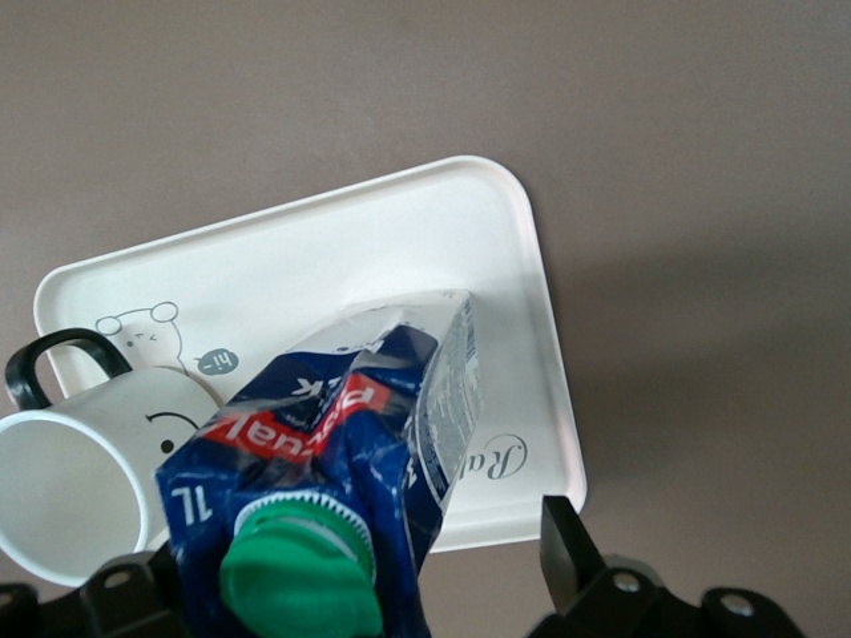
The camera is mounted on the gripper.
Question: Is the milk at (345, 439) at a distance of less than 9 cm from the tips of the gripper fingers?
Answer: yes

